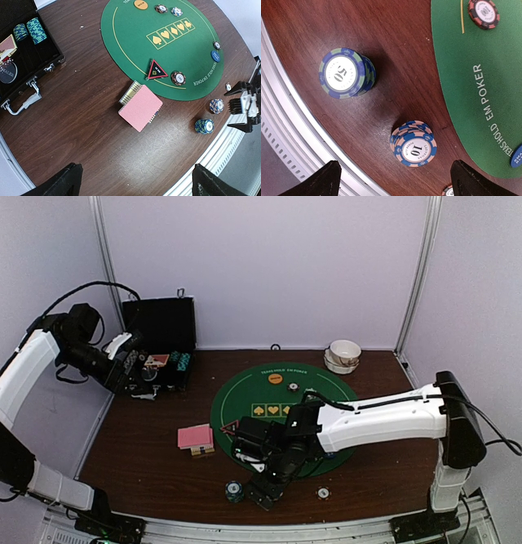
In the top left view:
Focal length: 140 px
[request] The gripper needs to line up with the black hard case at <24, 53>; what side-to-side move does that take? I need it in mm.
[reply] 297 left
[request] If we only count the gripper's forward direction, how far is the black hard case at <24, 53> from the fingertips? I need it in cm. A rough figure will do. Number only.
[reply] 23
